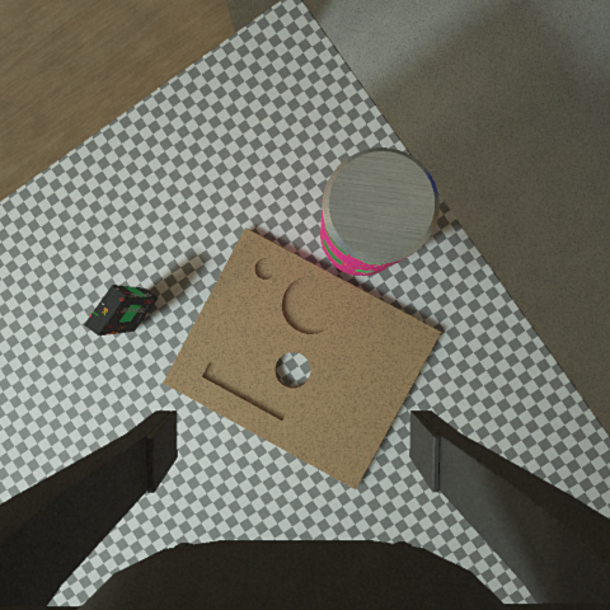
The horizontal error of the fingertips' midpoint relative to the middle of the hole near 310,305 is 2 in.
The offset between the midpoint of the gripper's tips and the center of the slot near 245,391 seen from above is 2 in.
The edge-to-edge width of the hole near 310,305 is 2 in.
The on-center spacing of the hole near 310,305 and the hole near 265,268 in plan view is 2 in.
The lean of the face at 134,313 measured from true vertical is 0°.
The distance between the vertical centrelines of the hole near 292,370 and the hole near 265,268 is 4 in.
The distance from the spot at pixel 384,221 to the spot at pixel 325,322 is 5 in.
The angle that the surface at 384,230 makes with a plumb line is 90°.
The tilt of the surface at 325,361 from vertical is 90°.
